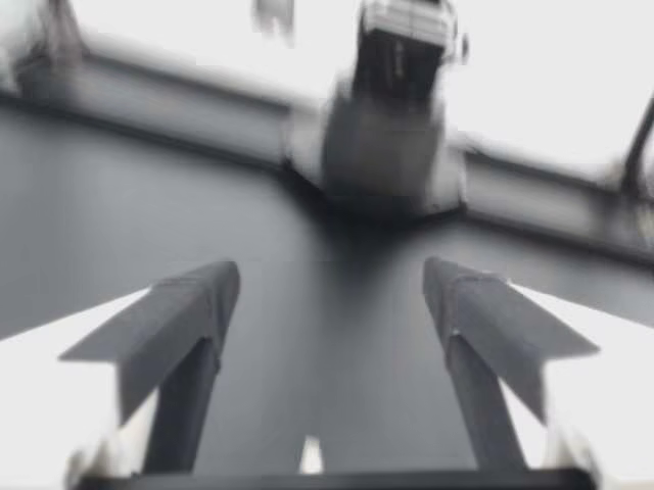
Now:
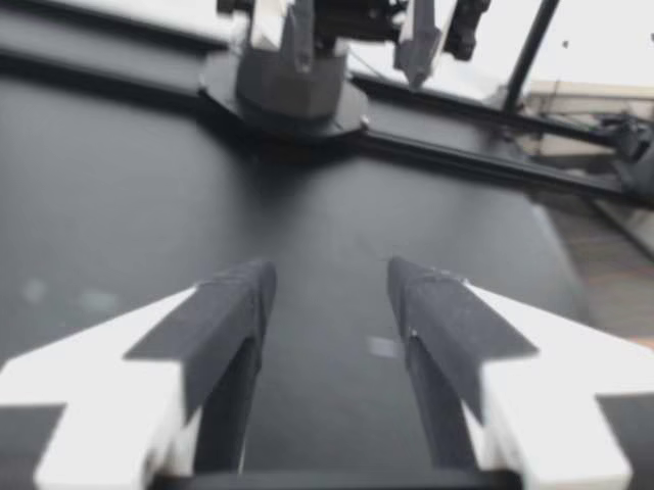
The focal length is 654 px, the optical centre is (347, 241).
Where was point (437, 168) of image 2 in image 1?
[547, 255]
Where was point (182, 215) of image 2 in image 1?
[251, 297]
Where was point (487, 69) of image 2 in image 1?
[601, 146]
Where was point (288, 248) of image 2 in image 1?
[371, 342]
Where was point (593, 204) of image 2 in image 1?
out of view
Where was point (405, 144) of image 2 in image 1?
[509, 226]
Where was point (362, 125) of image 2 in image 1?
[460, 203]
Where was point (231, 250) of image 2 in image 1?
[303, 341]
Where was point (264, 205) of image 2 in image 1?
[345, 289]
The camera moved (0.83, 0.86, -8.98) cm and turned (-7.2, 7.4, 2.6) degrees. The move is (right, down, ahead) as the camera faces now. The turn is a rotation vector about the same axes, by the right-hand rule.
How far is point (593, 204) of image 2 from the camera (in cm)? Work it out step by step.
Match in image 1: out of view, so can't triangulate
Estimated depth ≈ 80.4 cm
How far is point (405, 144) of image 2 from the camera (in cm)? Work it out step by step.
Match in image 1: (509, 226)
Lens distortion: small
Without the rotation = (509, 226) rotated by (7.2, -7.4, -2.6) degrees = (420, 139)
Shift in x = 420 - 405 = 15 px
Pixels from centre = 420 - 347 = 73 px
Depth = (focal length · move right - pixels from centre · move ahead) / shift = (654 · 0.83 - 73 · (-8.98)) / 15 = (542.82 - (-655.54)) / 15 = 1198.36 / 15 = 79.9 cm
